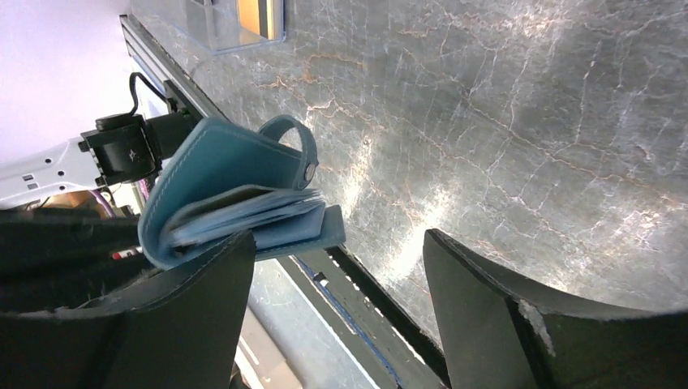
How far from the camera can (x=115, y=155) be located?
1.452 ft

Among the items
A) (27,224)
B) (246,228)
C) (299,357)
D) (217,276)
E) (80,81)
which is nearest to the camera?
(217,276)

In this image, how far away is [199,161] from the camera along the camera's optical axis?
0.146 meters

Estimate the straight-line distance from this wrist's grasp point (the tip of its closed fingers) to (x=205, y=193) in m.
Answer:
0.062

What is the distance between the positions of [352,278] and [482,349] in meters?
0.281

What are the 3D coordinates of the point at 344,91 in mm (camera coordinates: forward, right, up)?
(262, 2, 78)

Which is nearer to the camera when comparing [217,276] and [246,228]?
[217,276]

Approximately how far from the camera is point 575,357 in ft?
0.179

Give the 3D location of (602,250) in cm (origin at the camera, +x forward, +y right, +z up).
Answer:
(16.6, 12.4, -2.6)

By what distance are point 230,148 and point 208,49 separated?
0.323m

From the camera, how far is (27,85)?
24.76 inches

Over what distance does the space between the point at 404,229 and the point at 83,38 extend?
713 millimetres

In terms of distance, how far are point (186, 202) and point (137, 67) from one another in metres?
0.695

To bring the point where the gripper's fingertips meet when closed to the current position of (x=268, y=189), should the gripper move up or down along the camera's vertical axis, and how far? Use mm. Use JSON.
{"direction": "up", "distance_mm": 20}

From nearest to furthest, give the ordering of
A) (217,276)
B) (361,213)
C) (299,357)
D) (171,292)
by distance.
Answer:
(171,292) < (217,276) < (361,213) < (299,357)

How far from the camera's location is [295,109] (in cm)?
32.0

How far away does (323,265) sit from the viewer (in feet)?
1.307

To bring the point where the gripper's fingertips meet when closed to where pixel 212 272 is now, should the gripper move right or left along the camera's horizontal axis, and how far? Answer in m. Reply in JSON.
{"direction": "left", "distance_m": 0.036}

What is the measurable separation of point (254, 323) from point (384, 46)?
0.620 metres

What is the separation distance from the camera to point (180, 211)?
15.0cm

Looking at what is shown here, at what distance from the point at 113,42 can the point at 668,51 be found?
822 millimetres

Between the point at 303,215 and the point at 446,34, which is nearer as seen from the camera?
the point at 303,215

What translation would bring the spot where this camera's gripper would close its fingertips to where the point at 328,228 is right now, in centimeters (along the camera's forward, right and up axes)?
(0.5, -0.5, 0.3)

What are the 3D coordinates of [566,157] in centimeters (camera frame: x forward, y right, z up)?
(16.3, 10.5, 1.8)

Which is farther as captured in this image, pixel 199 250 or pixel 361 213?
pixel 361 213

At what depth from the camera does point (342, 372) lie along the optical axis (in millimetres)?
471

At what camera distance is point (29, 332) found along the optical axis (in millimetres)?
45
